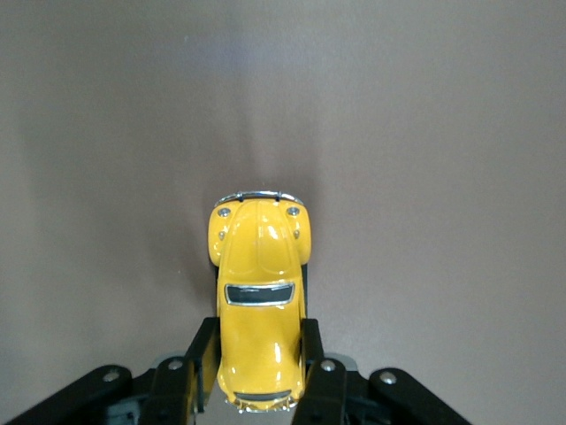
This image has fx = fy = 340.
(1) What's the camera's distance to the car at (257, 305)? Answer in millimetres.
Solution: It's about 144 millimetres away.
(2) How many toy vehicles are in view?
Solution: There is one toy vehicle.
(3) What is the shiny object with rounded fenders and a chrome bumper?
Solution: It is a toy car.
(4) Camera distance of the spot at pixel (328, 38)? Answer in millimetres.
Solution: Approximately 160 millimetres.
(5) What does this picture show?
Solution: A yellow toy car sits between the black fingers of a gripper, seen from above against a plain grey surface.
